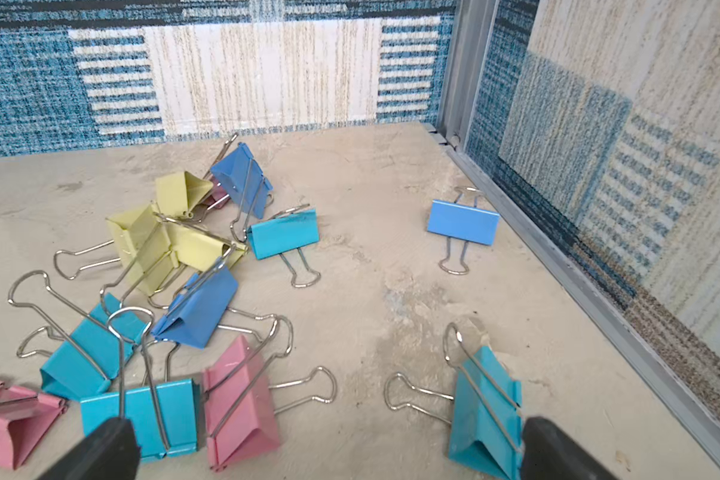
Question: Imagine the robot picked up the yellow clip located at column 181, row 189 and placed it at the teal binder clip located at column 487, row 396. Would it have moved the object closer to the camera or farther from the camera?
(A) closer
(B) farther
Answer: (A)

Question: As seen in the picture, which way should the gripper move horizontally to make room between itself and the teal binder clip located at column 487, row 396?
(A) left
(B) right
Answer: (A)

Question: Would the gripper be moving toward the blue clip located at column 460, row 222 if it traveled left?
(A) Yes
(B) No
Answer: (B)

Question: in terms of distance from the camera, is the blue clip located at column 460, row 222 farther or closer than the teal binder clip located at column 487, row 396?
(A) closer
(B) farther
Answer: (B)

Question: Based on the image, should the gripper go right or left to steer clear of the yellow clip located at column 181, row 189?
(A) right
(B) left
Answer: (A)

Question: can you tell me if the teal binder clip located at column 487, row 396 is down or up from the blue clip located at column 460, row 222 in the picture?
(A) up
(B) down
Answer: (B)

